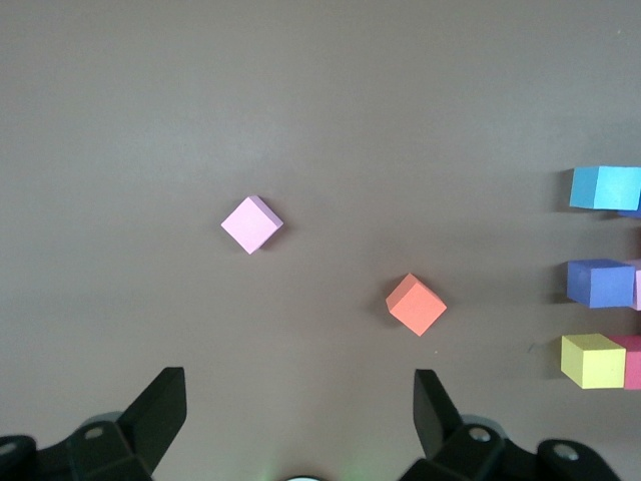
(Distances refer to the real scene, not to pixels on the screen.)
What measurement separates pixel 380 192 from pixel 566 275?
0.329m

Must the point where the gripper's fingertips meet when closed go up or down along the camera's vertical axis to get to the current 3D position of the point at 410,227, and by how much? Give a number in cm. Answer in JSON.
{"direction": "up", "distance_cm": 8.9}

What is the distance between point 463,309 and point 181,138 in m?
0.531

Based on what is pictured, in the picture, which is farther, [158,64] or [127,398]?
[127,398]

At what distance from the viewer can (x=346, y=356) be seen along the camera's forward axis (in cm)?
65.9

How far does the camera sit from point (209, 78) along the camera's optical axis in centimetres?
59.8

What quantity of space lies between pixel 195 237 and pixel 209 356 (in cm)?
20.7

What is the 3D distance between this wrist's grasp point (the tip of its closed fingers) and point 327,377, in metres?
0.529

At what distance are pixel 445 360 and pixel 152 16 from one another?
71.8 centimetres

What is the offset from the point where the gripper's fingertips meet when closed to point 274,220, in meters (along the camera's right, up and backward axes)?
(-0.063, 0.098, -0.423)

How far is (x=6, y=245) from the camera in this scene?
0.657 metres

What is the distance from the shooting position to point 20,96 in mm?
616

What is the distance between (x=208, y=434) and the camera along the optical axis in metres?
0.695

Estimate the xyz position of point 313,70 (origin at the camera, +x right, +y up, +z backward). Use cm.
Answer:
(-1.5, 26.5, -58.8)

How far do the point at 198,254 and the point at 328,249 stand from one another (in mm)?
214

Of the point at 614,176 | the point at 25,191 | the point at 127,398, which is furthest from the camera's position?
the point at 127,398

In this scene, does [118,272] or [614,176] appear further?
[118,272]

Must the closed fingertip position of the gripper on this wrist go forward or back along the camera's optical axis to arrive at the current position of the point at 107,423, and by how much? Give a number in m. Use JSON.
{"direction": "back", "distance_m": 0.054}

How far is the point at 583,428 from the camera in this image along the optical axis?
66.0 cm

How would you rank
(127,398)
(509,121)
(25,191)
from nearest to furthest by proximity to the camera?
(509,121) → (25,191) → (127,398)

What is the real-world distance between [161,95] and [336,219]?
336 mm

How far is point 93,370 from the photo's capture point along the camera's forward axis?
0.686 metres

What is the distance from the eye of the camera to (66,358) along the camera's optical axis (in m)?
0.685

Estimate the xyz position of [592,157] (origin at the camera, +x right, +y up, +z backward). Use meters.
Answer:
(0.412, 0.133, -0.589)

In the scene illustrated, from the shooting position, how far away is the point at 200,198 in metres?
0.628

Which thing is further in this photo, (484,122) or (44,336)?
(44,336)

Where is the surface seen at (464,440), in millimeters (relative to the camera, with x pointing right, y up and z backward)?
(37, -52, -103)
